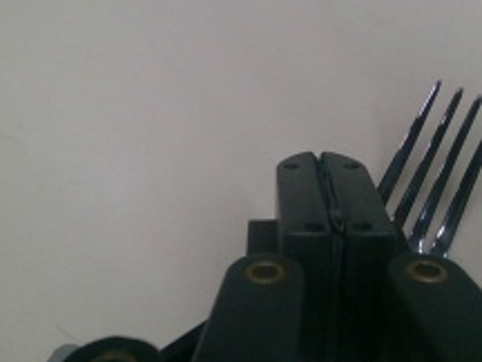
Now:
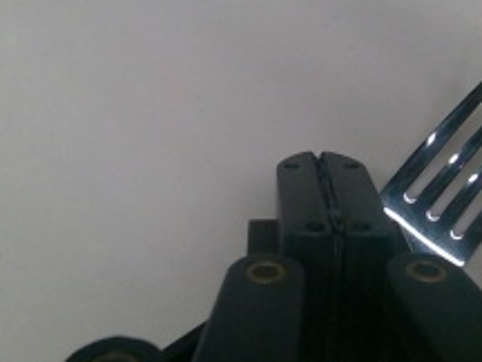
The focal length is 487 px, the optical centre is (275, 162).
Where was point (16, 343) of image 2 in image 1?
out of view
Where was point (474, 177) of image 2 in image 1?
moved
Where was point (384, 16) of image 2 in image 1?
out of view
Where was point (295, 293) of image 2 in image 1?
on the gripper
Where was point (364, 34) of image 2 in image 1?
out of view
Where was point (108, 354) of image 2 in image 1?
on the gripper
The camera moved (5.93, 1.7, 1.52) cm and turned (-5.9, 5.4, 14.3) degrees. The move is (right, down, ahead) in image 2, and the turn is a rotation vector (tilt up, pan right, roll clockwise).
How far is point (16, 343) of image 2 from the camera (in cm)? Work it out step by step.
Match in image 1: out of view, so can't triangulate
Depth: about 11.3 cm
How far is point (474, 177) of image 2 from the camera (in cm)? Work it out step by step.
Match in image 1: it moved, so can't triangulate
Depth: about 11.1 cm
